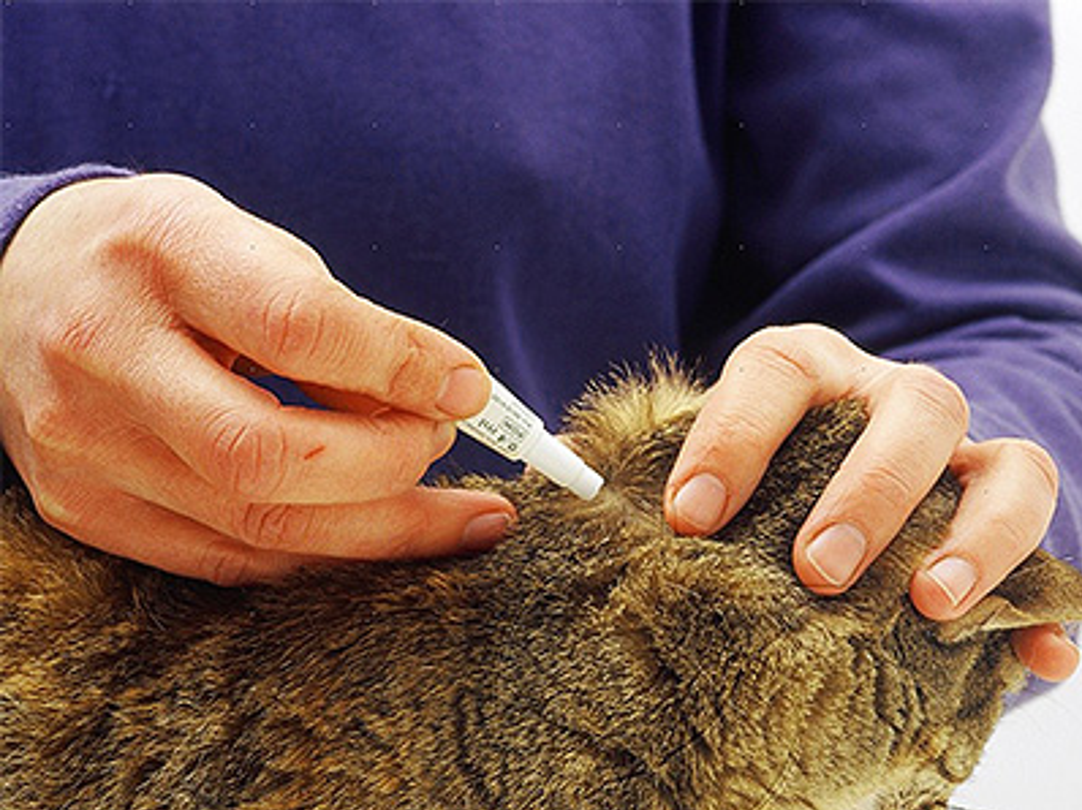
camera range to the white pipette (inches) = 22
